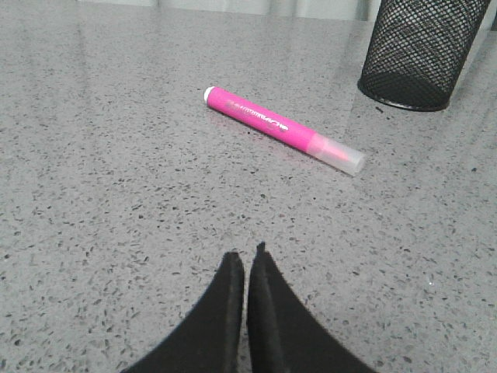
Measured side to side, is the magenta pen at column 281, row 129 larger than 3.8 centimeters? Nope.
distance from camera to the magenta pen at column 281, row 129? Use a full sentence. The magenta pen at column 281, row 129 is at a depth of 261 millimeters.
